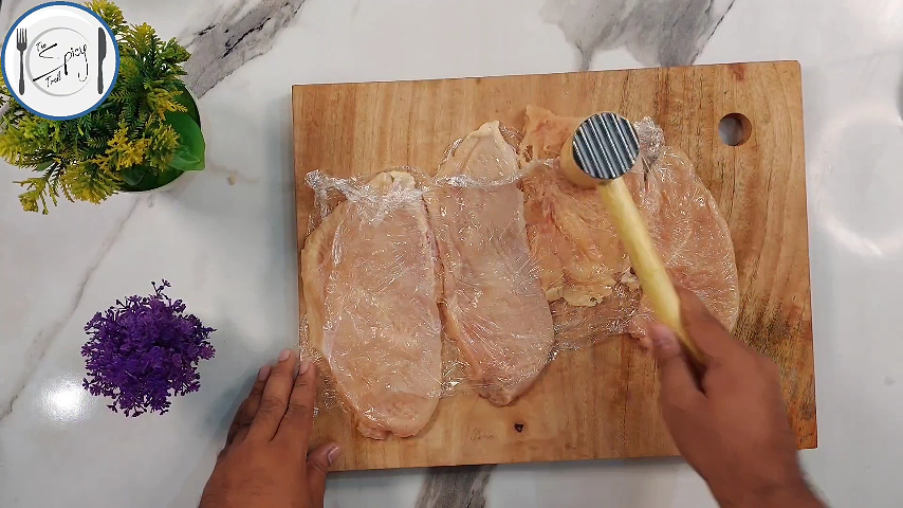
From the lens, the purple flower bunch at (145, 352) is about 53.1 centimetres away.
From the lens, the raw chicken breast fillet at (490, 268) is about 59.6 centimetres away.
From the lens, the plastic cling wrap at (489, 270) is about 59.6 centimetres away.
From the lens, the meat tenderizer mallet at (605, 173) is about 55.2 centimetres away.
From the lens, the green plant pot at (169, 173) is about 57.0 centimetres away.
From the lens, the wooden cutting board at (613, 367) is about 61.1 centimetres away.
